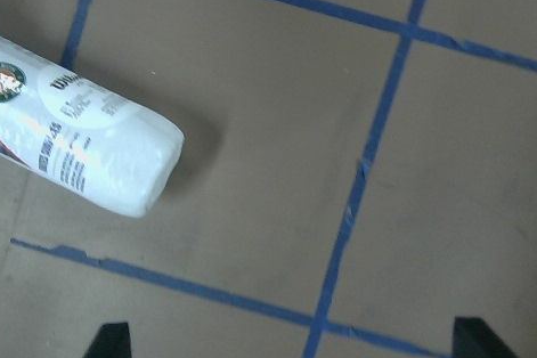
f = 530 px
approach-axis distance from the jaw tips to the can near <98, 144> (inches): 7.2
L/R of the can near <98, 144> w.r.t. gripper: left
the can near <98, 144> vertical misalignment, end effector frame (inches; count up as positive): 1.4
